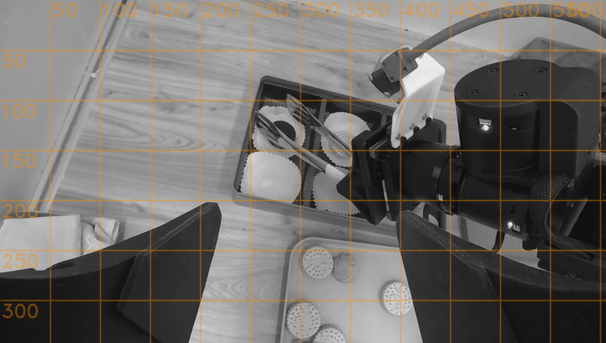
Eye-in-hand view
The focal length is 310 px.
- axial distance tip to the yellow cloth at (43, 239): 8.6 cm
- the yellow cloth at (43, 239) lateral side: left
